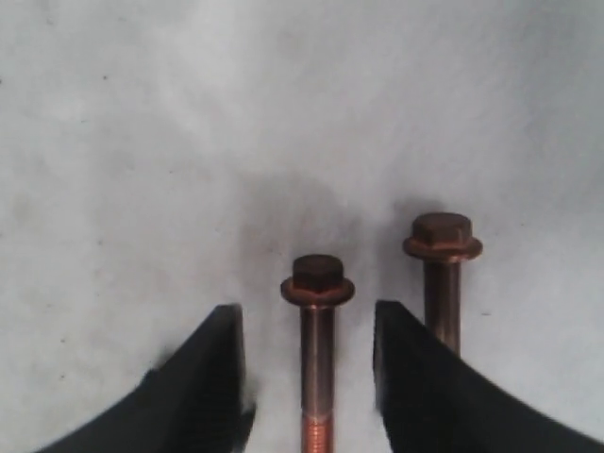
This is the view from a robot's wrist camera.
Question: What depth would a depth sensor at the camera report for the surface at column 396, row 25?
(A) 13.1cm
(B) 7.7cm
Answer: A

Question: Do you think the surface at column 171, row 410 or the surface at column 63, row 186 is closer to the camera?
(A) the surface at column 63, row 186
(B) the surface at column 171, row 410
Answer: B

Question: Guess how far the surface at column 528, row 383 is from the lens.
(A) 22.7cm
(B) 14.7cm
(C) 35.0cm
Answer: B

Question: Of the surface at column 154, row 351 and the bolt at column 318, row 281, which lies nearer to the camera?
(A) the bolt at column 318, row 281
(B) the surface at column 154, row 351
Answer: A

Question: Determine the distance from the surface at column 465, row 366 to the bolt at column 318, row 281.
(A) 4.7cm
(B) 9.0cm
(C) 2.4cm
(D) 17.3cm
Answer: A

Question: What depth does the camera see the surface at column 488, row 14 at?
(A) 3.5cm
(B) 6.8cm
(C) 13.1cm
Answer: C

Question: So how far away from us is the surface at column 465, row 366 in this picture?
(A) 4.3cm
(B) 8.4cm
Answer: B

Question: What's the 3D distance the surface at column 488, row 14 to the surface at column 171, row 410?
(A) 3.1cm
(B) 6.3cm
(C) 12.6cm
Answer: C

